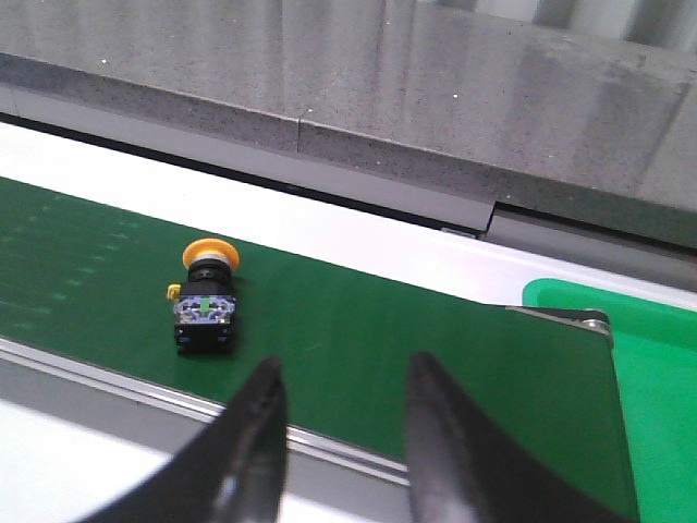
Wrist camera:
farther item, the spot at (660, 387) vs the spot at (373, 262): the spot at (373, 262)
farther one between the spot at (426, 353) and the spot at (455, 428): the spot at (426, 353)
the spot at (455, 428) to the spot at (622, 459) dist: 29.0 centimeters
